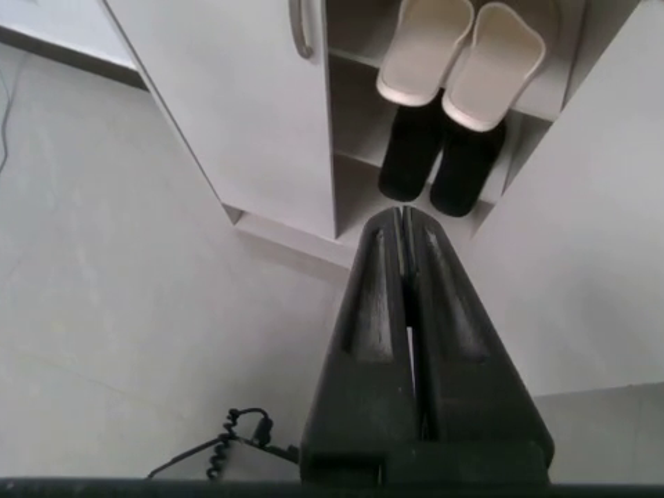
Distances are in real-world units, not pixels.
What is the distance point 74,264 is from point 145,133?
386 mm

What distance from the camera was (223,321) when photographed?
108.3 cm

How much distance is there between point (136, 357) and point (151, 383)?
73 millimetres

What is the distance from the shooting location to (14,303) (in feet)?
3.770

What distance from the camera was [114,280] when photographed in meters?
1.131

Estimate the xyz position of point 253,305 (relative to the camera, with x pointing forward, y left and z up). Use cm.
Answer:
(108.0, 18.3, -13.1)

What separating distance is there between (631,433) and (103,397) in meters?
1.201

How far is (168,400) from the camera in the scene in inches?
41.76

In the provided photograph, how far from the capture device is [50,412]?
3.527ft

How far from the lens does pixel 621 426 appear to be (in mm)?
950

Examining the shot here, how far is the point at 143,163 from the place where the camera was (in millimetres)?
1240

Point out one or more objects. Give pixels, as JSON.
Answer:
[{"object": "white slippers", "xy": [489, 72]}]

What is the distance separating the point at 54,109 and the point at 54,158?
137mm

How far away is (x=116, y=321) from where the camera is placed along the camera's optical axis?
1.110 m

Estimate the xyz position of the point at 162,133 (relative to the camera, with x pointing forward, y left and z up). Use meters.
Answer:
(1.238, 0.451, 0.310)
